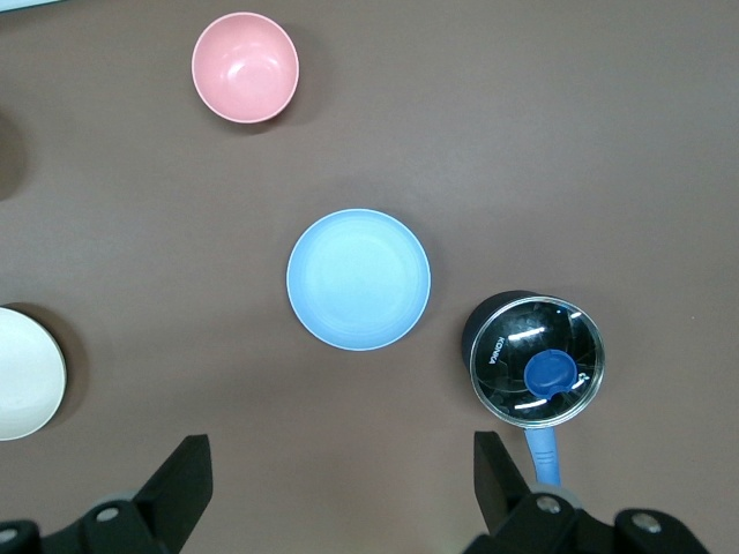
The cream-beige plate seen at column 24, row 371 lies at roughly 64.8cm from the camera.
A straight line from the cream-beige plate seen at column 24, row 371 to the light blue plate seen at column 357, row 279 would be 50.6cm long.
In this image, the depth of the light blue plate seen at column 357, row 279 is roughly 63.9cm.
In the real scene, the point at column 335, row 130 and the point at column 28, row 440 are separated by 65.7cm, point to point.
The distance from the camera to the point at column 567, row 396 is 59.5cm.
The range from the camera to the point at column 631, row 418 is 65.5cm.
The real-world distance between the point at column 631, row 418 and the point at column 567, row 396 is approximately 14.3cm.
